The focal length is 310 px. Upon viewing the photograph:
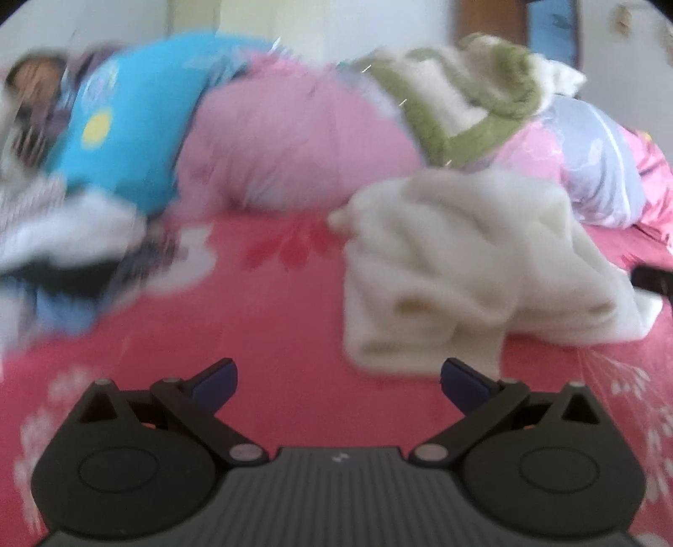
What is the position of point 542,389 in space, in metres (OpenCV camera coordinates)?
(0.144, 0.070, 0.180)

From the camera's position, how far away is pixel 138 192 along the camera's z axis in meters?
0.382

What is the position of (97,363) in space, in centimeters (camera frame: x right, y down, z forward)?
(-18.2, 5.6, 18.2)

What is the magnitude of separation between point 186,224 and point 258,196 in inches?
4.37

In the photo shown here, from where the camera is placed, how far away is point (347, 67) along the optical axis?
44.9 centimetres

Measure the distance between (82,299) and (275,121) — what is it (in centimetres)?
34.9

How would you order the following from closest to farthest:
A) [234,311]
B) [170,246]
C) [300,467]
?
[300,467] < [234,311] < [170,246]

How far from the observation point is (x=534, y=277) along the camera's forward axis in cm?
19.5

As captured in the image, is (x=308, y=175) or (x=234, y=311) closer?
(x=234, y=311)

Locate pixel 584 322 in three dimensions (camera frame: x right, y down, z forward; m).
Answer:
(0.212, 0.028, 0.210)

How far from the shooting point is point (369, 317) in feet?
0.715

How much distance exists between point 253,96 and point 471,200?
0.370 metres

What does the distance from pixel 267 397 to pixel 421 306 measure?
0.376ft

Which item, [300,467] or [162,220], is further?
[162,220]

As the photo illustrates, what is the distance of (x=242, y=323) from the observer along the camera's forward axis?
23.4 centimetres

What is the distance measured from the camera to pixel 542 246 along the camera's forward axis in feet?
0.677

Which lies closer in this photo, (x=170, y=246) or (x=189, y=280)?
(x=189, y=280)

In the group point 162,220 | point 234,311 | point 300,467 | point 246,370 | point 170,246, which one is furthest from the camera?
point 162,220

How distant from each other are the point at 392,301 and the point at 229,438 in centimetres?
15.4

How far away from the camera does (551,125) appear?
442 mm

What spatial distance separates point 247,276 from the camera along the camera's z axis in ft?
0.957

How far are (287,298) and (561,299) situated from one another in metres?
0.225

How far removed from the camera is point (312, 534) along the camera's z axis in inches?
1.51
